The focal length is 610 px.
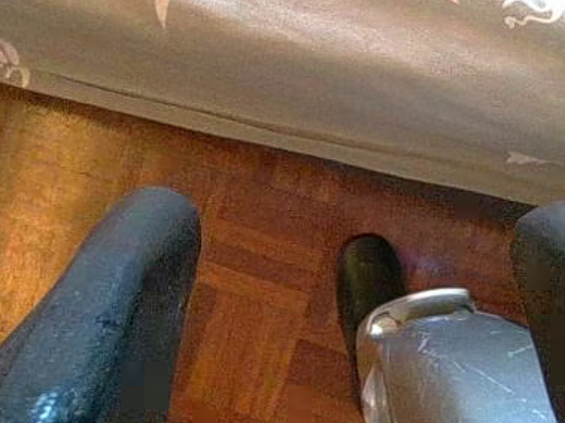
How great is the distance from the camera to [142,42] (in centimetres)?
30.1

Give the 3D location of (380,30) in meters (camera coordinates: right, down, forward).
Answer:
(0.040, -0.074, 0.247)

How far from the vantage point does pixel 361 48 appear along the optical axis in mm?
254

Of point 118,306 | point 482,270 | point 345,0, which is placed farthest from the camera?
point 482,270

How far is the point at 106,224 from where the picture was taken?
0.286ft

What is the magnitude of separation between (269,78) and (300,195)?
1.218 feet

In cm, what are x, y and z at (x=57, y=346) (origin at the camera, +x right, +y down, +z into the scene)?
(-2.3, 1.4, 6.3)

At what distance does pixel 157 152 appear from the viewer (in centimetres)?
68.4

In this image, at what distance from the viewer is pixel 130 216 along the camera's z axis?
0.293 feet

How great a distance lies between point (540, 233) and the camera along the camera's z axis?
0.10m

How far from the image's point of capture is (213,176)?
0.68m

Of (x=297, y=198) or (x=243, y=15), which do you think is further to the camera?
(x=297, y=198)

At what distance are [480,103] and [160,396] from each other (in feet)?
0.72

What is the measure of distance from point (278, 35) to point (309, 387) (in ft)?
1.67

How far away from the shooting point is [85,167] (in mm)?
696

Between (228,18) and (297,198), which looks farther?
(297,198)

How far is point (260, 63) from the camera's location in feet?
0.94

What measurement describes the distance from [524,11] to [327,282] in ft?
1.58

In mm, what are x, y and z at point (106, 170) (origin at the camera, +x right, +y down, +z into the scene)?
(-196, -46, 692)

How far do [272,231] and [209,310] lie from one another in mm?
115

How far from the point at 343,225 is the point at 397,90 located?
0.41 meters

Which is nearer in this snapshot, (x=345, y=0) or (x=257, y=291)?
(x=345, y=0)

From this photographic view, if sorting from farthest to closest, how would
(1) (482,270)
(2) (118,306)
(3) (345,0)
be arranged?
(1) (482,270) > (3) (345,0) > (2) (118,306)
